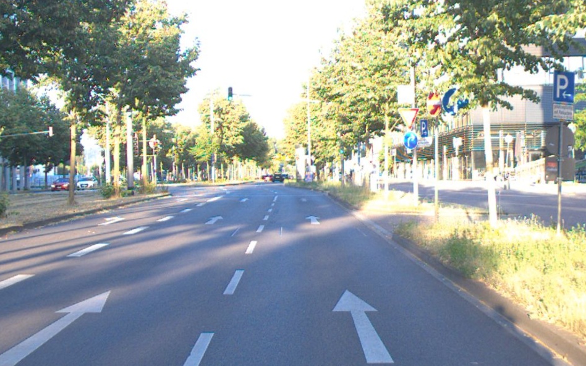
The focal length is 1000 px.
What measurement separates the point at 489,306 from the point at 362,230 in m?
14.2

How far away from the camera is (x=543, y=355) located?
26.9 ft

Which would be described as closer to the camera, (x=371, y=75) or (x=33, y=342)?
(x=33, y=342)

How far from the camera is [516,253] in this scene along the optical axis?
13.8 m

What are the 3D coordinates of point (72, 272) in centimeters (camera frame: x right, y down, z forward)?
(-332, 128, 1536)

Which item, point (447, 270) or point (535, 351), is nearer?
point (535, 351)

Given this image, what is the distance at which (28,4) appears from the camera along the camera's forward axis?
27.5 meters

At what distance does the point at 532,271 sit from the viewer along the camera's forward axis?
1221 cm

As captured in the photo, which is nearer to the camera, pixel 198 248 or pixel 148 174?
pixel 198 248

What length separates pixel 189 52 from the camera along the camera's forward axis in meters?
48.9

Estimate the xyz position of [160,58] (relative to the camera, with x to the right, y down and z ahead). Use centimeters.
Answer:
(-611, -547, 4653)

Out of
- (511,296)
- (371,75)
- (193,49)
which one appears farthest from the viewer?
(193,49)

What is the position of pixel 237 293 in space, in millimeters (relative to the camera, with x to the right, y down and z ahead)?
(-690, 1314, 12528)

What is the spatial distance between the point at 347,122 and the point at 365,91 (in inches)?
784

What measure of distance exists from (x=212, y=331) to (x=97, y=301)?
105 inches

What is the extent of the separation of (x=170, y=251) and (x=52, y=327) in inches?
349

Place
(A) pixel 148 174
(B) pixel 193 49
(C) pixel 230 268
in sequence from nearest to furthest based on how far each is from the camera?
(C) pixel 230 268
(B) pixel 193 49
(A) pixel 148 174

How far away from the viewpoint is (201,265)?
53.2 ft

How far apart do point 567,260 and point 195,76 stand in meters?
38.8

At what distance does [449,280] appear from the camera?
45.1 feet

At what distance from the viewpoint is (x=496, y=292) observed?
444 inches

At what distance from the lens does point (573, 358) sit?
8011mm

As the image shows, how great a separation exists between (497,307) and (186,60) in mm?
40914
